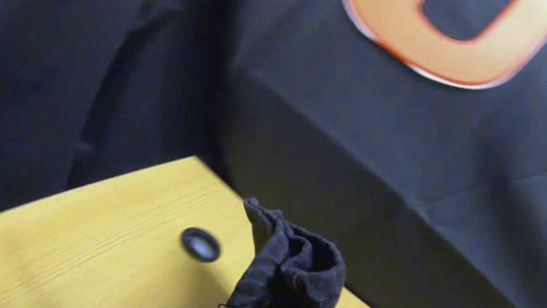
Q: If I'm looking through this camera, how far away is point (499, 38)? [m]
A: 0.341 m.
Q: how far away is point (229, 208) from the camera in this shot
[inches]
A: 18.6 in.
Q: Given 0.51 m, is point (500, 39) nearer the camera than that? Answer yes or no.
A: Yes.
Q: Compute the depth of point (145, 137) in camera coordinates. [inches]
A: 22.5 in.
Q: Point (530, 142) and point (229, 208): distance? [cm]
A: 45.8 cm.
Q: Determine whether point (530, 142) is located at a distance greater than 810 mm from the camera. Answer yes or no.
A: No.
